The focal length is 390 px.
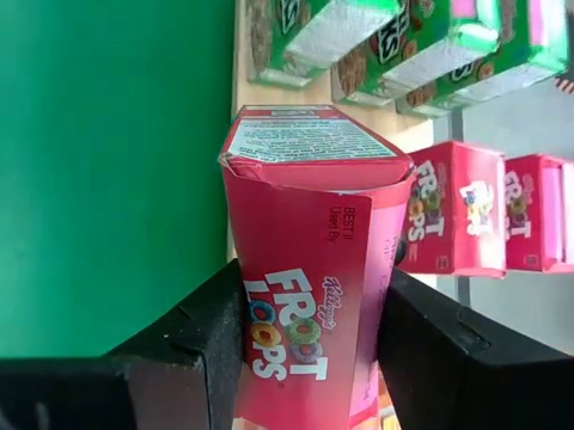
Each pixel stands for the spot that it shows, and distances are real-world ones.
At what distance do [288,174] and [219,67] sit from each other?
0.27 metres

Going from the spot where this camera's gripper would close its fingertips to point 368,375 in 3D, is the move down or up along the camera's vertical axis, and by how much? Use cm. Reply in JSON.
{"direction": "down", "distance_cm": 2.0}

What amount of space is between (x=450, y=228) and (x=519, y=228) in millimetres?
75

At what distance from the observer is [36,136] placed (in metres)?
0.26

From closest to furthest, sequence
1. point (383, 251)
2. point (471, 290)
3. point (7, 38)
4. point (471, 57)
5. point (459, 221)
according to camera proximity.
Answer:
point (383, 251) → point (459, 221) → point (471, 57) → point (7, 38) → point (471, 290)

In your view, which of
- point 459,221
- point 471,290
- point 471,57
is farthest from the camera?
point 471,290

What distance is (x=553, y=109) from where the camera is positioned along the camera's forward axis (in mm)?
1962

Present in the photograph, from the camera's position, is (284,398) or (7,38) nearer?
(284,398)

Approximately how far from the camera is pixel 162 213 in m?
0.29

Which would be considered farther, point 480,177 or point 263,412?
point 480,177

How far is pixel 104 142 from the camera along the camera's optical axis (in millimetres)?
275

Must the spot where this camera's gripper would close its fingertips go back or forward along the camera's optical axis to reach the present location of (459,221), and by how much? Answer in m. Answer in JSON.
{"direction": "forward", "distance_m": 0.092}

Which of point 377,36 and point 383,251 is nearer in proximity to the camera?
point 383,251

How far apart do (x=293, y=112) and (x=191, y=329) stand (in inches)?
3.30

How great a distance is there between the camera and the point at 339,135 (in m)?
0.10

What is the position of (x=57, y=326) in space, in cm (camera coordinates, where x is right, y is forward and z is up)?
(-15.1, 25.4, -7.4)

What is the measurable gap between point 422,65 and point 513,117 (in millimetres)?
1869

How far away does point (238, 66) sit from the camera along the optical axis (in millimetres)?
283

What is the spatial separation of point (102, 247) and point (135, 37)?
15.8cm

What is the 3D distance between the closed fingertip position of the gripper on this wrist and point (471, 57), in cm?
19.3

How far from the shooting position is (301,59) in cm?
24.2

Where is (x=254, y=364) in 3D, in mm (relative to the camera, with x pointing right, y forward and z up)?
(-8, 91, -35)

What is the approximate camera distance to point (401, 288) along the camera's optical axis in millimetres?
85

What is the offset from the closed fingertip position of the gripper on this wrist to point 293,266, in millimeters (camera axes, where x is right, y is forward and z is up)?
(-7, -29, 7)

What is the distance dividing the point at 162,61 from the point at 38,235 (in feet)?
0.51

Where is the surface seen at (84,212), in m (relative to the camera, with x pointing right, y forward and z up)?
(-0.140, 0.266, 0.002)

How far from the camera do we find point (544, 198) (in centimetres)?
23.8
